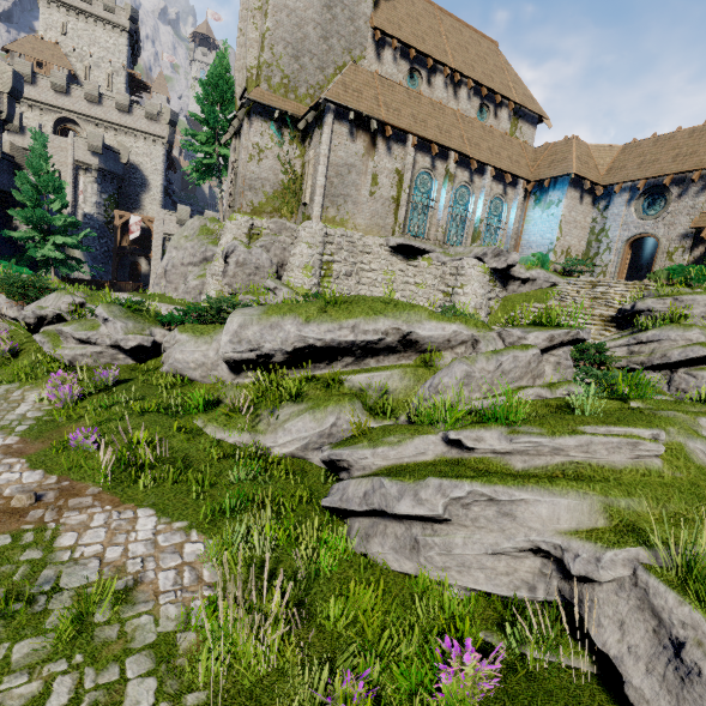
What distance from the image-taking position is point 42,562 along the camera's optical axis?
5.12 metres

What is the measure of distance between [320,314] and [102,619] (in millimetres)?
7321

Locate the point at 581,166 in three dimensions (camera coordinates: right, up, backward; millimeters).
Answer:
(14277, 11648, -23527)

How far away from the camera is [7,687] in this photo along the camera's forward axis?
12.0 feet

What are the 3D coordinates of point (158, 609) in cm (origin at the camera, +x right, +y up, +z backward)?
(-232, -307, -467)

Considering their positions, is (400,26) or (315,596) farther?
(400,26)

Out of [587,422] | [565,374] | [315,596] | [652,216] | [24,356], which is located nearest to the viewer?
[315,596]

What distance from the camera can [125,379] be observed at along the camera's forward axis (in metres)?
11.5

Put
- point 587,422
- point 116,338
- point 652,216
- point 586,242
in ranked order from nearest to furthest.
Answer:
1. point 587,422
2. point 116,338
3. point 652,216
4. point 586,242

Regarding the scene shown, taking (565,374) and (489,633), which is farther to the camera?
(565,374)

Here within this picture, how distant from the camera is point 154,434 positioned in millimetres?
8552

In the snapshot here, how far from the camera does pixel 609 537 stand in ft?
14.0

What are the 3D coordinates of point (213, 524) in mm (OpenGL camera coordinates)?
(-2272, -2806, -6347)

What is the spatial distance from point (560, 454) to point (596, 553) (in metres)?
1.47

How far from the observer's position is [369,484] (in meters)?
5.88

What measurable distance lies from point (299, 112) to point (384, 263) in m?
9.48

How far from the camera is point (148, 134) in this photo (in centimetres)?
4761

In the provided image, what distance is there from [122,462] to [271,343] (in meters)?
4.24

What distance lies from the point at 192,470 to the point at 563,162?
89.2 feet

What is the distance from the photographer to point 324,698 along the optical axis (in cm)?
368

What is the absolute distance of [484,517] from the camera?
193 inches

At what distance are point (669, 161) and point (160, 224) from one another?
46.7 metres

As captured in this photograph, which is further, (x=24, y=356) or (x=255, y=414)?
(x=24, y=356)
